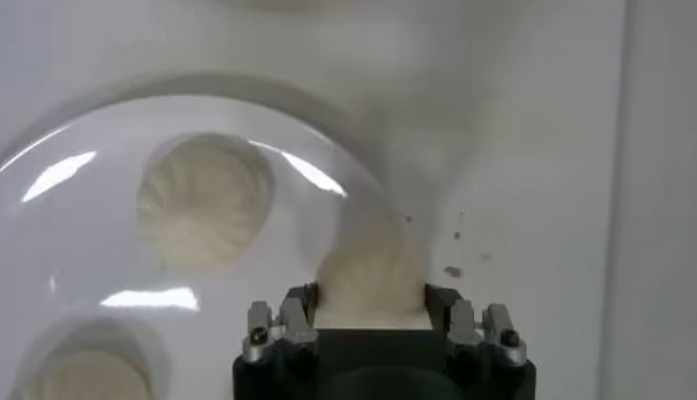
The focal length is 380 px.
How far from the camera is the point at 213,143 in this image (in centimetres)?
26.6

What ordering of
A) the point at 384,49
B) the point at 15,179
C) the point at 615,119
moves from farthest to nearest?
1. the point at 615,119
2. the point at 384,49
3. the point at 15,179

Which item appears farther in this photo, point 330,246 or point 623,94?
point 623,94

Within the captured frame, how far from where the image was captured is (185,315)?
0.278m

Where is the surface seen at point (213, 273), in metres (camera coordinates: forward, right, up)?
(0.282, -0.101, -0.055)

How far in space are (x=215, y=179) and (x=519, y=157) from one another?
261 millimetres

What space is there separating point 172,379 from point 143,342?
0.035 metres

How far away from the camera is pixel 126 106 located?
25.1 cm

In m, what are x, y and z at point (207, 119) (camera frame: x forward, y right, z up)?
(0.261, -0.097, 0.055)

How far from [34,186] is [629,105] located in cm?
47.0

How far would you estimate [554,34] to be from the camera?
34.7 centimetres

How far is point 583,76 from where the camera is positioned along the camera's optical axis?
352 mm

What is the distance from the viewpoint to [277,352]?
14.8 cm

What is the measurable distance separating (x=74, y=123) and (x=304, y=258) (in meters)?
0.177

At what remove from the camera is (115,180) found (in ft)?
0.849

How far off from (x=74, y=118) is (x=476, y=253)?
330mm

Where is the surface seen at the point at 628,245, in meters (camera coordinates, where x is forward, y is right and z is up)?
(0.347, 0.262, -0.043)

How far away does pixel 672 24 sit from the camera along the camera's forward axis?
1.092ft

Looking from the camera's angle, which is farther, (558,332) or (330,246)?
(558,332)

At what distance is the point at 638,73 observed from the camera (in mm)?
335

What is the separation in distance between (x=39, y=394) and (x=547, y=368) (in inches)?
15.56

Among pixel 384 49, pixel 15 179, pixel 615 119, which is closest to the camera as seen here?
pixel 15 179

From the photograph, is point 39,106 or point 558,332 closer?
point 39,106
